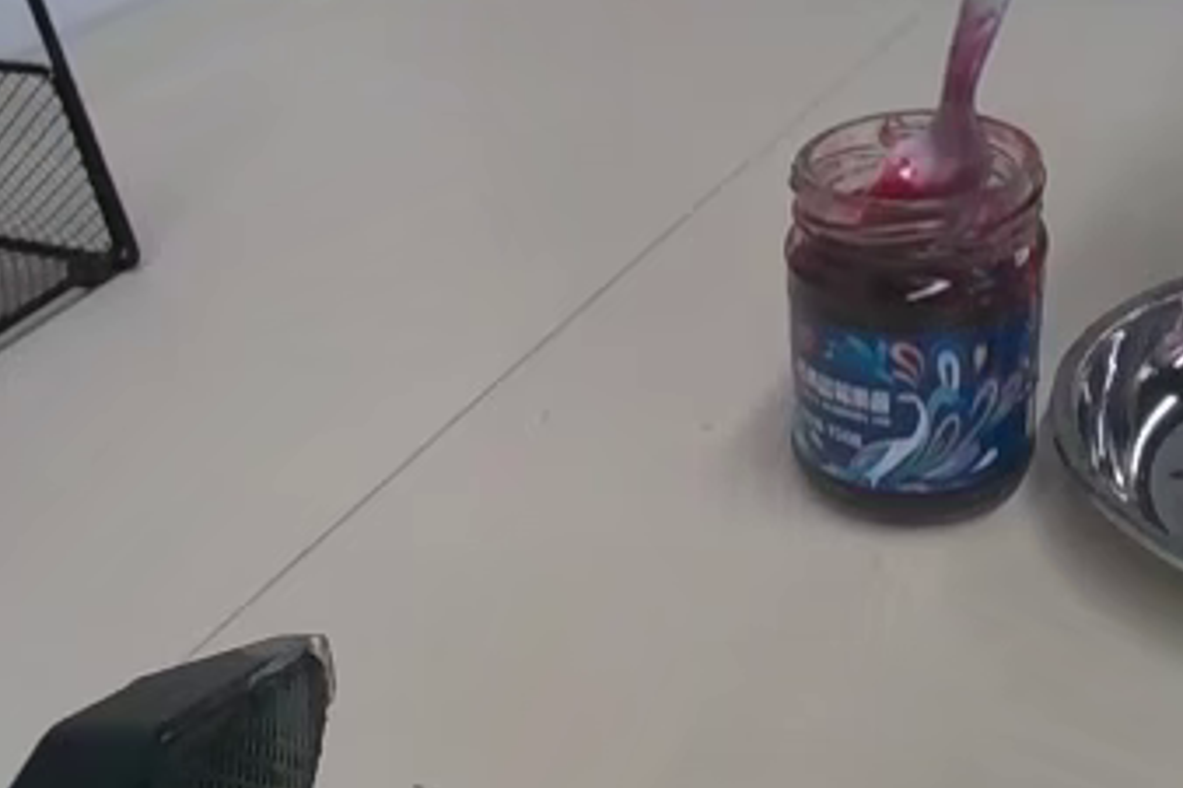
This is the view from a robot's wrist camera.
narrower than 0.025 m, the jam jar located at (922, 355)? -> no
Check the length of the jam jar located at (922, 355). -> 0.088 m
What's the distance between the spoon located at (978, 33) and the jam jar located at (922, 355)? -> 0.068 m
